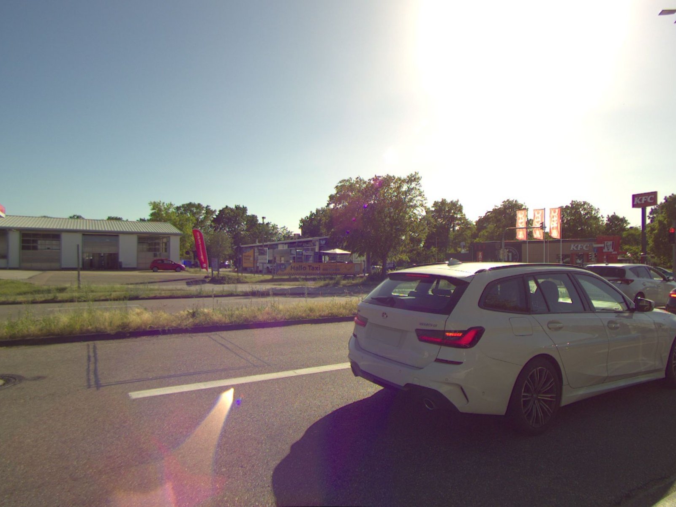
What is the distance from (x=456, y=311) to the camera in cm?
344

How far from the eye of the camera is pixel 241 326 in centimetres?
867

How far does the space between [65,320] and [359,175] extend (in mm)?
28469

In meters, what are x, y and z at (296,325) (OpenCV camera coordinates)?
(-0.89, 1.48, 8.89)

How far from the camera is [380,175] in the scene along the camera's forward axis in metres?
32.3

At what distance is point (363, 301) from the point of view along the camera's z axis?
415cm

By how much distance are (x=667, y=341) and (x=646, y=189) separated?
9364 centimetres

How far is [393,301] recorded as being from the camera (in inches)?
150

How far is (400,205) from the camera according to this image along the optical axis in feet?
109

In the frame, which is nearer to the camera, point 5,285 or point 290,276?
point 5,285

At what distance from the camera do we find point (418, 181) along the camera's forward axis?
3369cm

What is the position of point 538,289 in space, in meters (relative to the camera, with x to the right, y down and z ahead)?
(1.88, 0.33, 3.97)

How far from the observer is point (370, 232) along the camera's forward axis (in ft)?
109

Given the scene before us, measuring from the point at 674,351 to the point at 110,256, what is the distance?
5637 cm

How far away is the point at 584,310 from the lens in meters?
4.22

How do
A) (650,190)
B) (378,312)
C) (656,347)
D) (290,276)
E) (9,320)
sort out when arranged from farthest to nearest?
(650,190)
(290,276)
(9,320)
(656,347)
(378,312)

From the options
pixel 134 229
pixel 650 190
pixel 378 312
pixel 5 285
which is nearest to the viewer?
pixel 378 312

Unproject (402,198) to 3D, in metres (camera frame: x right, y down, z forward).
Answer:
(5.17, -4.20, 33.35)

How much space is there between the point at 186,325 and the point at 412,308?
19.4 ft

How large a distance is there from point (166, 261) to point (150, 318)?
4330 cm

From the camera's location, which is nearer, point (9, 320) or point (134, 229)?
point (9, 320)

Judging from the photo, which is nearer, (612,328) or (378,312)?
(378,312)

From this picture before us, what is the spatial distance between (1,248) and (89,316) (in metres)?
49.1
